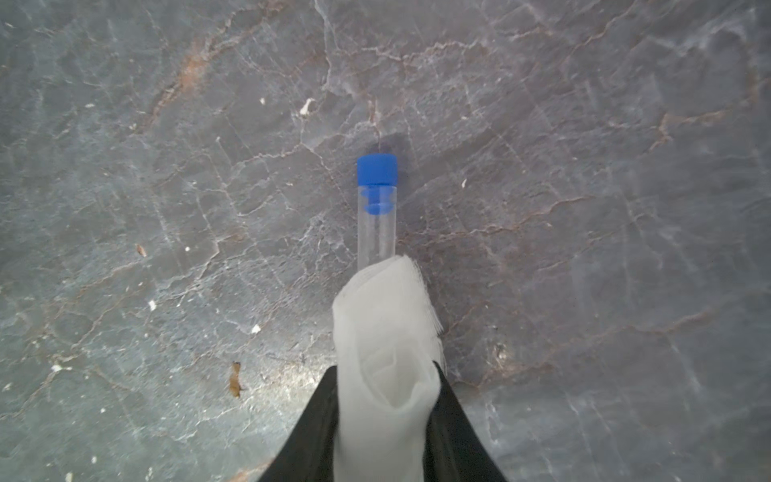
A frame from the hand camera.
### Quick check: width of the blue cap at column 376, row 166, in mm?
The breadth of the blue cap at column 376, row 166 is about 16 mm.

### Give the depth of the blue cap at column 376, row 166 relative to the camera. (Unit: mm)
Relative to the camera, the blue cap at column 376, row 166 sits at a depth of 108 mm.

